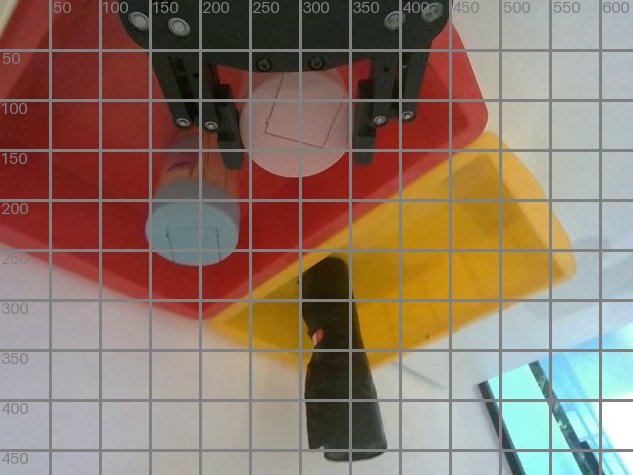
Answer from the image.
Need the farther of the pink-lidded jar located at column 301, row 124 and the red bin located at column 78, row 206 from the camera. The red bin.
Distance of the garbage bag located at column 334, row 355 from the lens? 286 millimeters.
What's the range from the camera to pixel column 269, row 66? 112 millimeters.
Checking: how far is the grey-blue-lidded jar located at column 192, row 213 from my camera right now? 200 millimeters.
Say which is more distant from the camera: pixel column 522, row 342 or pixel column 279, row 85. Pixel column 522, row 342.
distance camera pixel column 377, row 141 239 millimeters.
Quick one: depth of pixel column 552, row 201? 344 millimeters.
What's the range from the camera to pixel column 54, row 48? 210 millimeters.
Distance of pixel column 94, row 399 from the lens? 232 millimeters.
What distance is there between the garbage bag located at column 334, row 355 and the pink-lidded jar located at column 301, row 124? 182 millimeters.
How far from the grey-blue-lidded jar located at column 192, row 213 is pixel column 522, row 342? 503 millimeters.
